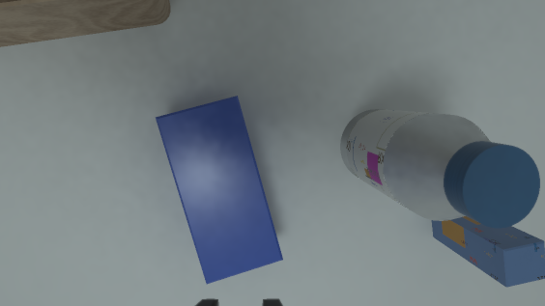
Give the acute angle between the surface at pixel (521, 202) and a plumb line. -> 90 deg
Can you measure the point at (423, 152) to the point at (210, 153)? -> 10.9 cm
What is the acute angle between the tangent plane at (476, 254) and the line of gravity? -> 0 deg
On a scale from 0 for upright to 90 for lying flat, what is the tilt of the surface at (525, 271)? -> 90 deg
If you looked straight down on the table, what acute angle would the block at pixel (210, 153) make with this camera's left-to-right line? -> 75 deg
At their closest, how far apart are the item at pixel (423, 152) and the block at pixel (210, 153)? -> 5.5 cm
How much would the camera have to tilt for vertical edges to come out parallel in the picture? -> 80 deg
